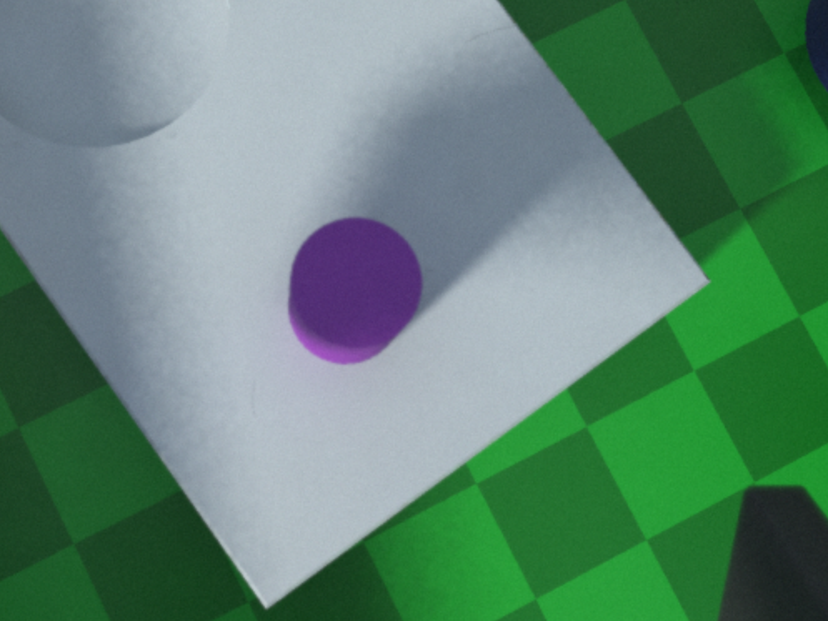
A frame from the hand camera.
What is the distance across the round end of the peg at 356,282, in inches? 0.6 inches
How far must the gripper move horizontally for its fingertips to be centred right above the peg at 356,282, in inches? 1.2 inches
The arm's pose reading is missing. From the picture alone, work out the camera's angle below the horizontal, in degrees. 79 degrees
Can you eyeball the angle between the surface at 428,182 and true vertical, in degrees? 90 degrees
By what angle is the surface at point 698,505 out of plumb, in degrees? 90 degrees
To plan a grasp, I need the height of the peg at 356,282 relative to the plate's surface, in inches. 0.7 inches
